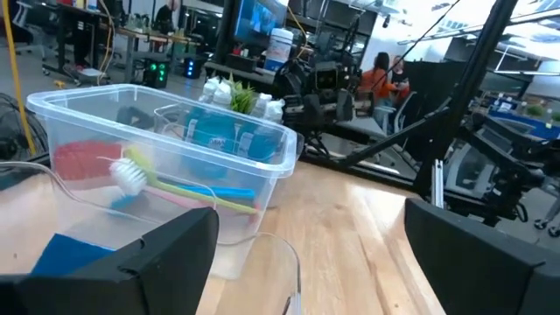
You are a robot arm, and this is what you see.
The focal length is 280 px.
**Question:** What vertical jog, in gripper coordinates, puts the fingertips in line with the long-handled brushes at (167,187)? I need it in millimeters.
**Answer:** down: 63mm

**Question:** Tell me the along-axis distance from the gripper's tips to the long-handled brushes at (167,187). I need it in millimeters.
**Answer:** 153mm

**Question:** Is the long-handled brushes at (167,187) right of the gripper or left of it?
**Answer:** left

